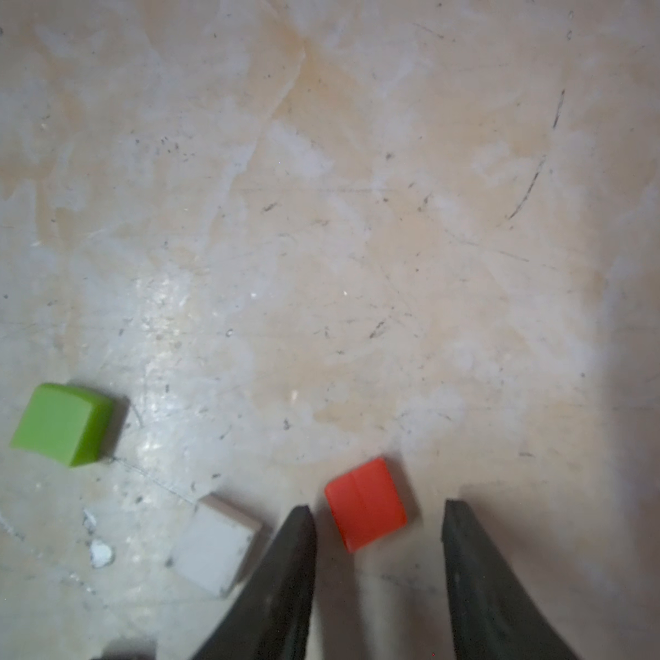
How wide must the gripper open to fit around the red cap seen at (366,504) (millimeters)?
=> About 18 mm.
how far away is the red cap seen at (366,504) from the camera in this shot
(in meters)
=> About 0.095 m.
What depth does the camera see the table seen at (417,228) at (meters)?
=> About 0.116 m.
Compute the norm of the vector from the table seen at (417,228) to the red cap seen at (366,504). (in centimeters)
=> About 7.6 cm.
